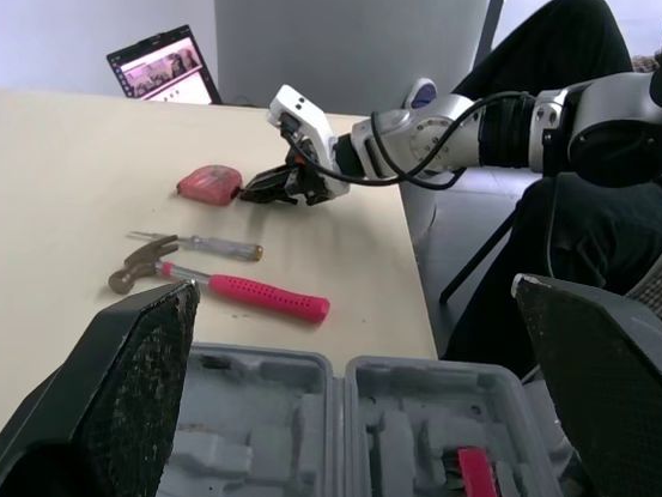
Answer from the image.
What distance separates the spot at pixel 568,298 from the camera? Measure in cm. Roughly is fine.

It's roughly 9 cm from the lens.

The spot at pixel 392,353 and the spot at pixel 201,398: which is further from the camera?

The spot at pixel 392,353 lies farther out.

I'd like the distance from the camera to the spot at pixel 374,291. Measure in cm. Roughly is fine.

Close to 39 cm.

Need to know the nearer one: the spot at pixel 240,201 or the spot at pixel 237,407.

The spot at pixel 237,407, by the look of it.

